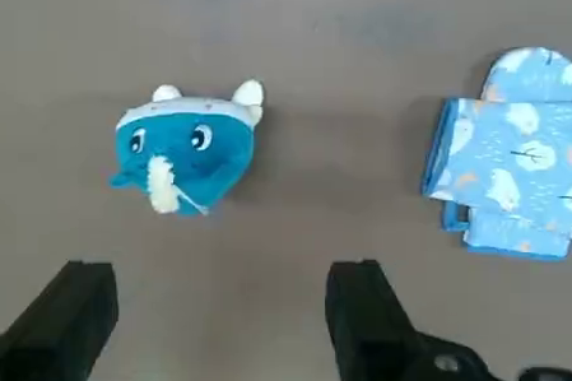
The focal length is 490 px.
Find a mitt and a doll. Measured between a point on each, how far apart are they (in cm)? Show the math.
Mitt: at (533, 176), depth ≈ 59.5 cm
Doll: at (184, 147), depth ≈ 44.8 cm
Offset in the image plane ≈ 40.4 cm
Depth offset = 59.5 - 44.8 = 14.7 cm
Distance = √(offset in the image plane² + depth offset²) = √(40.4² + 14.7²) = 43.0 cm
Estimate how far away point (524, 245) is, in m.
0.619
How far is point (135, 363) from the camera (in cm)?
70.4
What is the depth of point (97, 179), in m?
0.652
